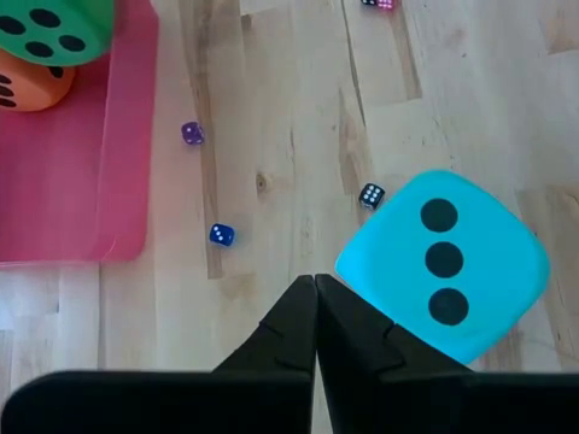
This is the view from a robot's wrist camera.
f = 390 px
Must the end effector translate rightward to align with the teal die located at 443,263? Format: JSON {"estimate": true}
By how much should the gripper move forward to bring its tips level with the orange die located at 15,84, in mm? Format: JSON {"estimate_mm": 243}
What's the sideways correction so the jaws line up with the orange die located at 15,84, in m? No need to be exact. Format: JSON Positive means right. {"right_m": -0.23}
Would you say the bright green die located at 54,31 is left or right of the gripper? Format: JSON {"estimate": "left"}
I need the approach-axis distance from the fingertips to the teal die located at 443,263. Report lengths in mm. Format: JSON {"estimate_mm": 67}
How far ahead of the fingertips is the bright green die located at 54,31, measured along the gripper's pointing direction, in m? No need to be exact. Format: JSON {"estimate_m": 0.21}
